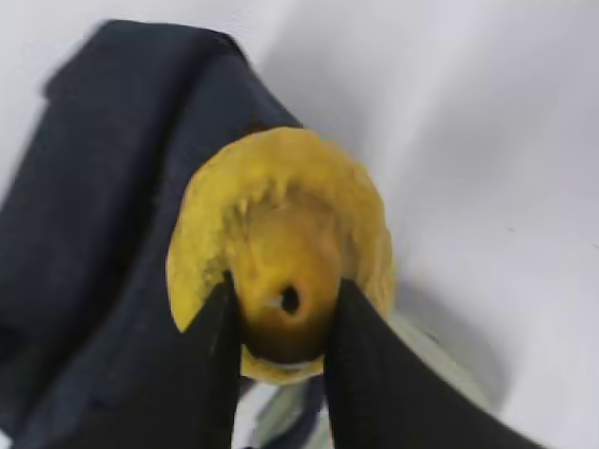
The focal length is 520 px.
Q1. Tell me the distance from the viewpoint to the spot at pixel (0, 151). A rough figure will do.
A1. 0.50 m

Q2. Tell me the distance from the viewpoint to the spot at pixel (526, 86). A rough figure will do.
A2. 0.36 m

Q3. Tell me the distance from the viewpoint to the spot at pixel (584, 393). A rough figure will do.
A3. 0.33 m

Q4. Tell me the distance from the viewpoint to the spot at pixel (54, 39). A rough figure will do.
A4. 0.49 m

